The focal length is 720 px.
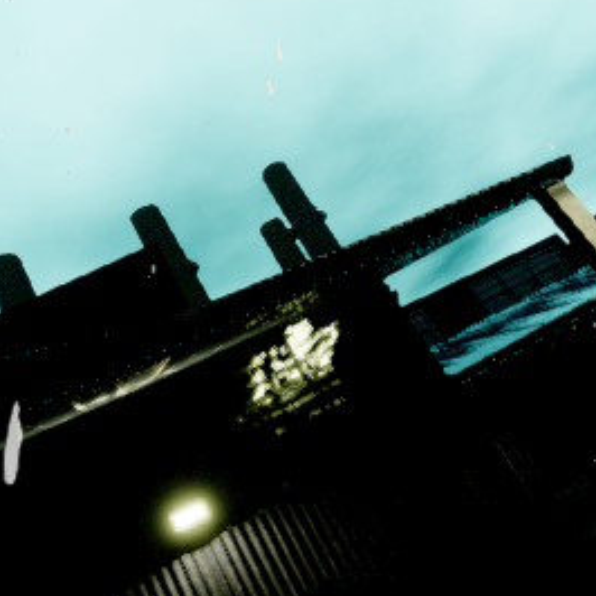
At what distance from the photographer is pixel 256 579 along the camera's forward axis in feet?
36.3

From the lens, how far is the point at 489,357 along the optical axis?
1277 centimetres

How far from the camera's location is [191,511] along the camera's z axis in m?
11.3

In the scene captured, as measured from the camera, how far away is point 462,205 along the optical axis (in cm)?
690

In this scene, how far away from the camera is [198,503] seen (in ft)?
37.4

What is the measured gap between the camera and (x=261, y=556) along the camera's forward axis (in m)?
11.2
